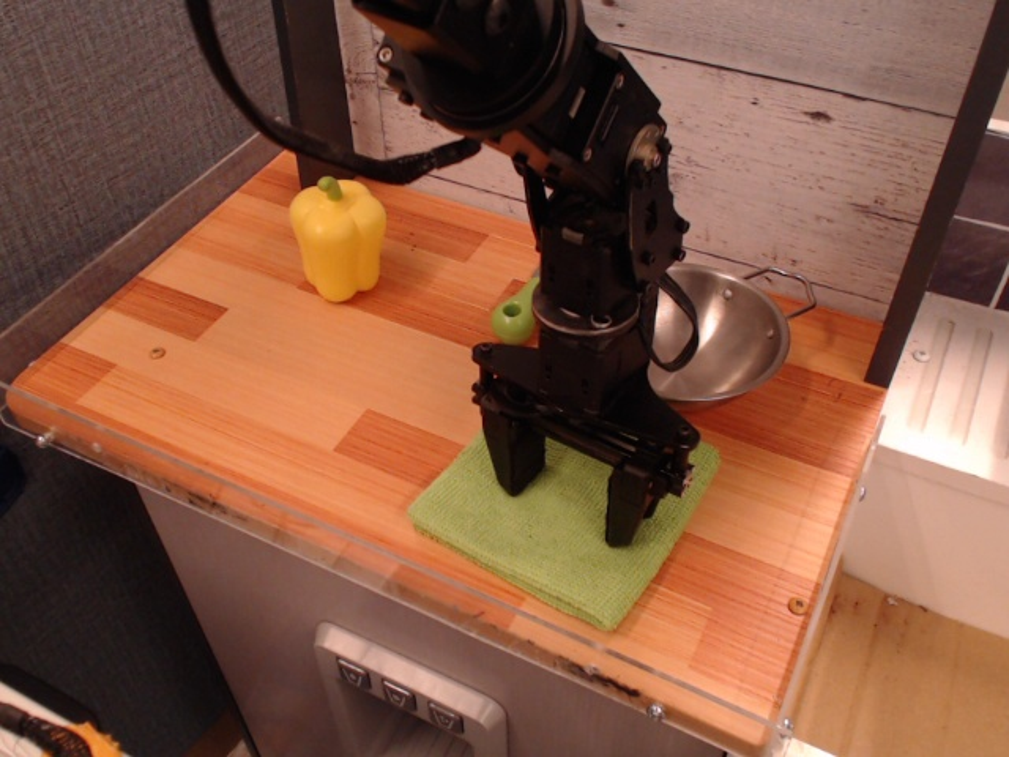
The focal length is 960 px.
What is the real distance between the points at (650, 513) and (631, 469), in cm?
4.9
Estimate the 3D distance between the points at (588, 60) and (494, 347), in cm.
15.8
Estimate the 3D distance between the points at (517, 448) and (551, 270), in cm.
10.2
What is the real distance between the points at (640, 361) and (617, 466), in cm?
4.5
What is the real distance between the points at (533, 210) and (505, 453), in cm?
11.8
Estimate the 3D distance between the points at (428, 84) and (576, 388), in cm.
15.1
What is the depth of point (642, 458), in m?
0.38
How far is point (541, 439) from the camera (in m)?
0.44
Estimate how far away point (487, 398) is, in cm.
40.7
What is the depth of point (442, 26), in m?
0.22
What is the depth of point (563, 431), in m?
0.40
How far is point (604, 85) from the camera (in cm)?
28.6
